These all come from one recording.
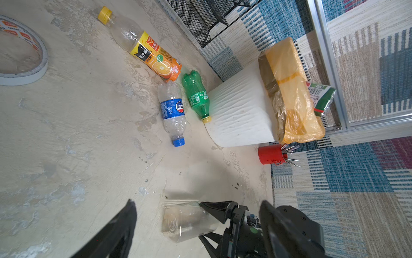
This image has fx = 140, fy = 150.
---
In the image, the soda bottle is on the left.
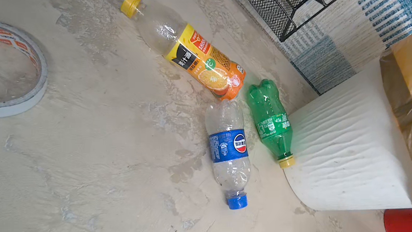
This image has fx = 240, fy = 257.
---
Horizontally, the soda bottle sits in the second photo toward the right.
